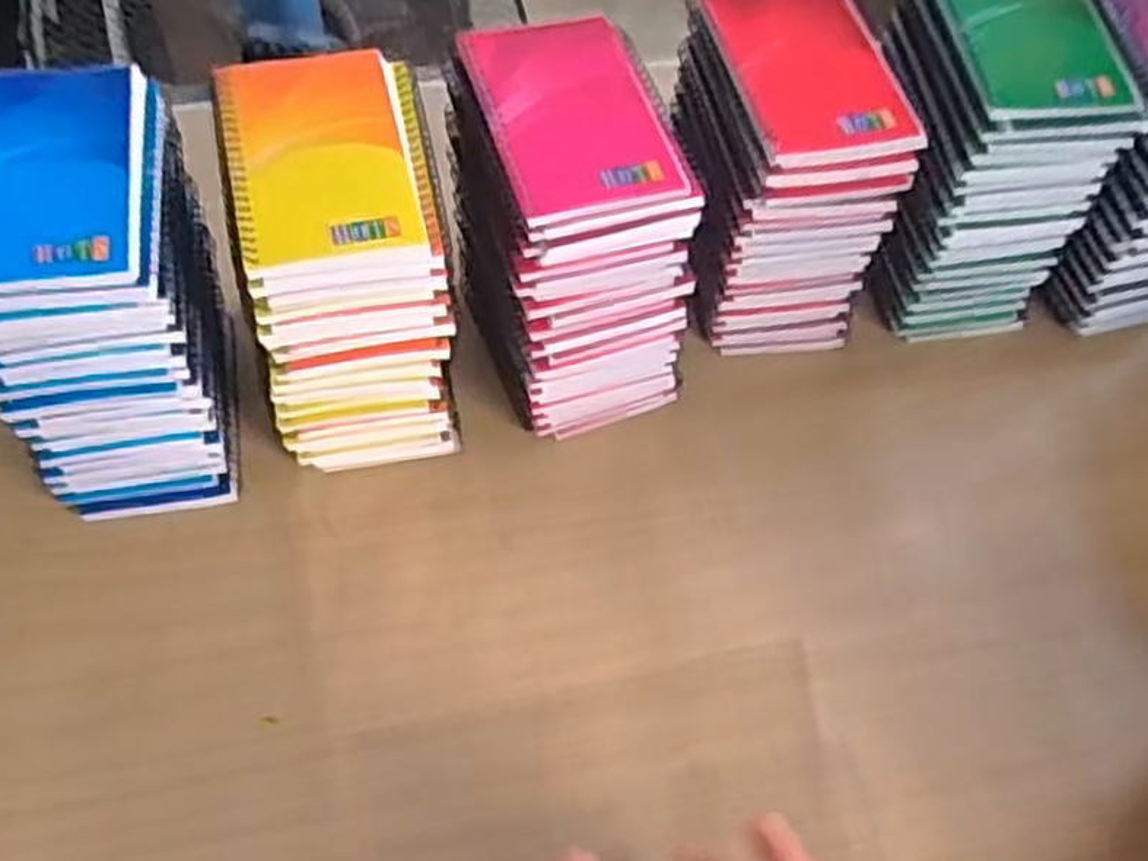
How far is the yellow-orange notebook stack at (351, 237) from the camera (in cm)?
53.0
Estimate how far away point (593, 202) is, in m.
0.507
